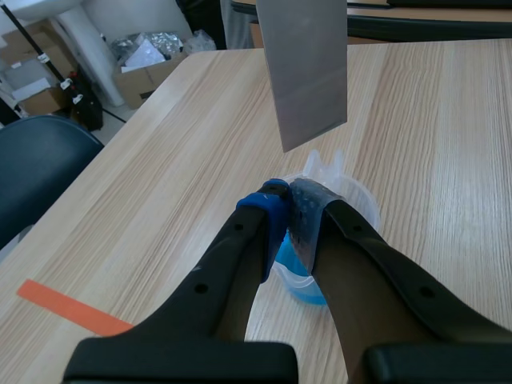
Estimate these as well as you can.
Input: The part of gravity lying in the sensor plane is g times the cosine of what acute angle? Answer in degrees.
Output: 47
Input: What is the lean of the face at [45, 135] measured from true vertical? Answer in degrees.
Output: 31
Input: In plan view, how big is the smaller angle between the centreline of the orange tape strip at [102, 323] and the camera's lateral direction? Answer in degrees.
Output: 23
